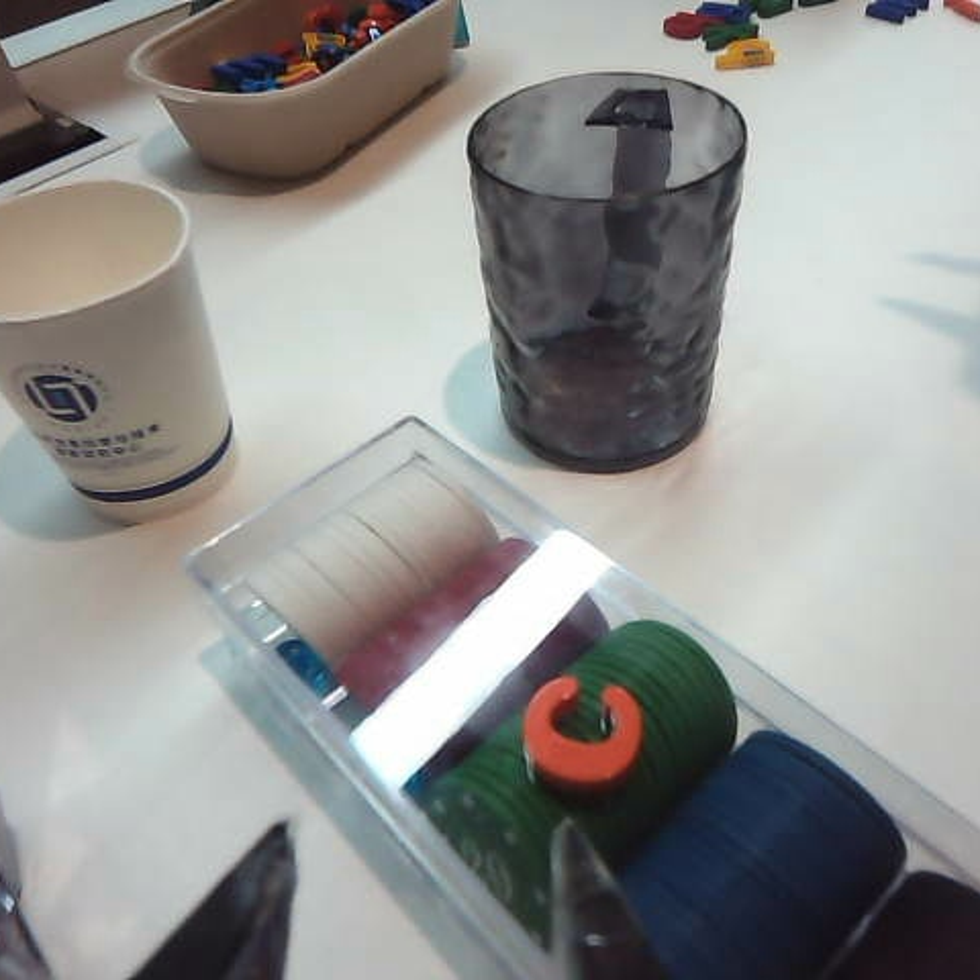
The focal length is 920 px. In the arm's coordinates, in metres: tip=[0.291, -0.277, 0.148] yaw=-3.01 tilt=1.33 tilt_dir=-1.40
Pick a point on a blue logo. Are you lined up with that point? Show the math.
Blue logo: pixel (62, 397)
Where the gripper would land, going straight down: below the picture
Error right in the picture ≈ -0.123 m
Error up in the picture ≈ 0.156 m
Picture right, in the arm's axes = (cos(yaw), sin(yaw)) = (cos(-3.01), sin(-3.01)) = (-0.991, -0.131)
Picture up, in the arm's axes = (-sin(yaw), cos(yaw)) = (0.131, -0.991)
Move = error right × picture right + error up × picture up = -0.123 × (-0.991, -0.131) + 0.156 × (0.131, -0.991) = (0.142, -0.138) m
Target = tip + move = (0.291, -0.277) + (0.142, -0.138) = (0.433, -0.415) m
Length of the move = √(0.142² + (-0.138)²) = 0.198 m
Lined up (within 0.02 m)? 0.198 ≥ 0.02, so no
